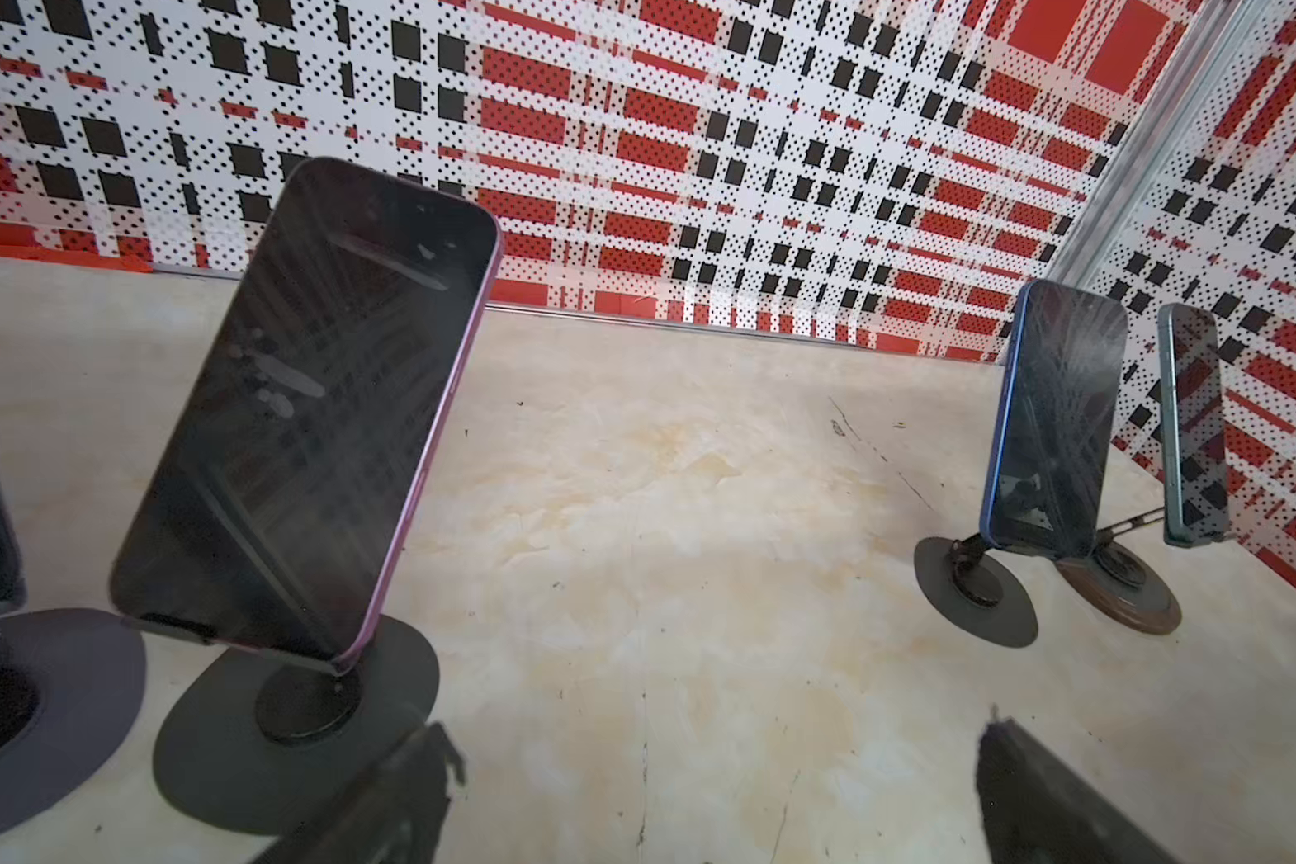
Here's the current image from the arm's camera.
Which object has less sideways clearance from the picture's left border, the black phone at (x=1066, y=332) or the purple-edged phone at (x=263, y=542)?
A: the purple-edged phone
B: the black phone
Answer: A: the purple-edged phone
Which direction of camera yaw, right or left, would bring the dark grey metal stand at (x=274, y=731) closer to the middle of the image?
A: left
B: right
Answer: A: left
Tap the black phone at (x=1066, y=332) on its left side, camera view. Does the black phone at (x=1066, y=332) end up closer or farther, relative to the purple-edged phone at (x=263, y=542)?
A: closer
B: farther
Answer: B: farther
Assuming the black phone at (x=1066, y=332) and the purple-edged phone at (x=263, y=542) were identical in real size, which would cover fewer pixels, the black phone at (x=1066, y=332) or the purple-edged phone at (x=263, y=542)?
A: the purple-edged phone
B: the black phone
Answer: B: the black phone
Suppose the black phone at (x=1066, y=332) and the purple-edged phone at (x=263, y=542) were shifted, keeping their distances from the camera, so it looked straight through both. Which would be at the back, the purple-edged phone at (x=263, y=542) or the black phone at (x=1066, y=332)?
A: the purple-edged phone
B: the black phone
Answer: B: the black phone
